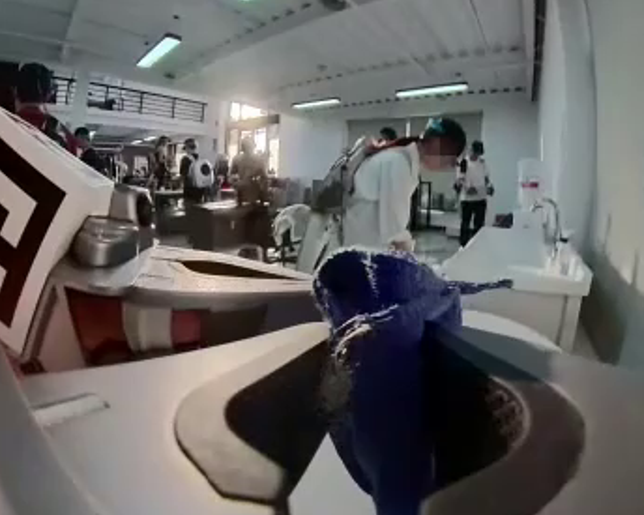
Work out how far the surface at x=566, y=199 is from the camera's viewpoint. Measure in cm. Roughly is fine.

119

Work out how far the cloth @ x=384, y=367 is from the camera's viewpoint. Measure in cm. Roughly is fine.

9

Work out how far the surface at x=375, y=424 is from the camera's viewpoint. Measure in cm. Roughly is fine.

9

